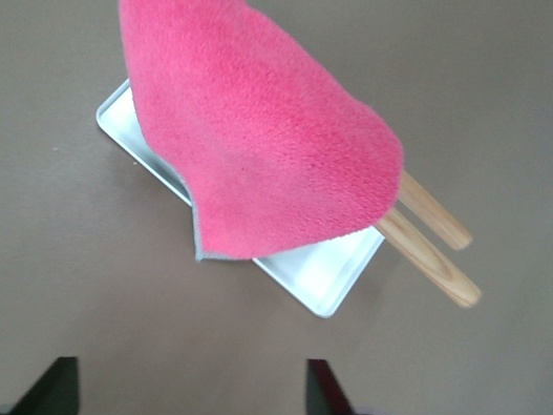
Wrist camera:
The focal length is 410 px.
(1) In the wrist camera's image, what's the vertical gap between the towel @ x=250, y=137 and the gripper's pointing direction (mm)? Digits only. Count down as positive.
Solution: -93
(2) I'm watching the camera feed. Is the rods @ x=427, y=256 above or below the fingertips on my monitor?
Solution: Above.
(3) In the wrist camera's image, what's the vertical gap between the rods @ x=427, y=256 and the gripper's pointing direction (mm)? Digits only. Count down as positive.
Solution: -37
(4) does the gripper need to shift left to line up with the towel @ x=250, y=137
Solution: No.
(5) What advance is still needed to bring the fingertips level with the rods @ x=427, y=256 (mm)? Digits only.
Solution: 48
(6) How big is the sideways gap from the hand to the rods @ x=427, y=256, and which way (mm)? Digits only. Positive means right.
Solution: 117
